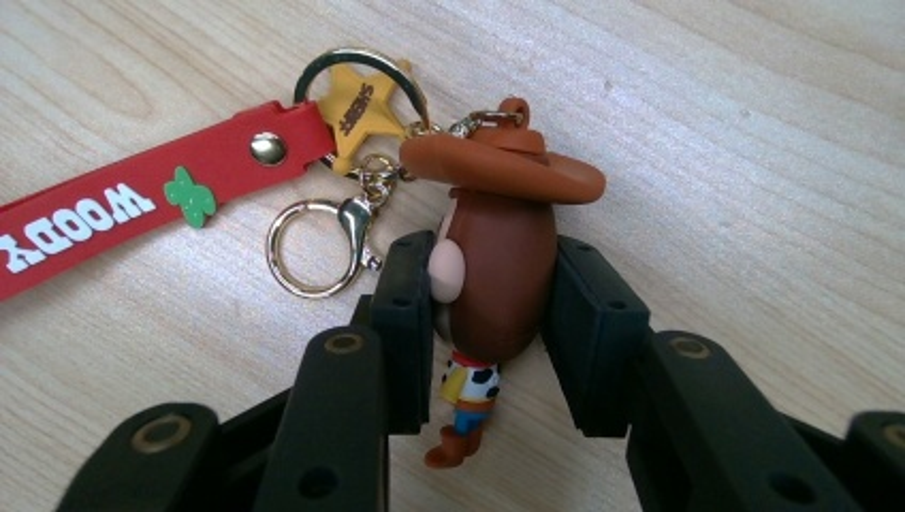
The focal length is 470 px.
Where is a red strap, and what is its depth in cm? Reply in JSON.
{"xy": [94, 210], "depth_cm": 10.1}
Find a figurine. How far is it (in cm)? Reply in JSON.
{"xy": [491, 263], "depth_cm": 8.1}
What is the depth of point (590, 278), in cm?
7.8
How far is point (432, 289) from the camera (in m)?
0.084
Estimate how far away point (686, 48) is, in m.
0.109
